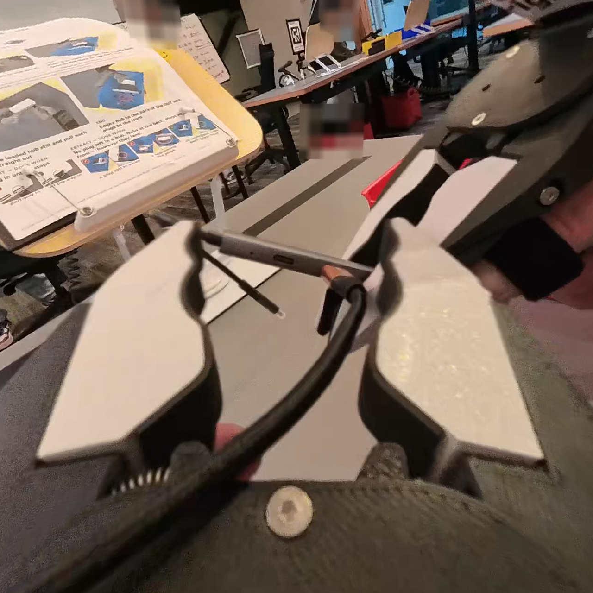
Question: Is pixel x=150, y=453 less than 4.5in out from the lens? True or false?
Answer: true

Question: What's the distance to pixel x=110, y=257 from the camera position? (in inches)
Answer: 115.7

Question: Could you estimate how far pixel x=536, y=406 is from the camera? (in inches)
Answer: 2.7

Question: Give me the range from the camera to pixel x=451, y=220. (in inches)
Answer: 5.2

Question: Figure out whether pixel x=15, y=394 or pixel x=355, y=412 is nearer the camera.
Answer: pixel x=15, y=394

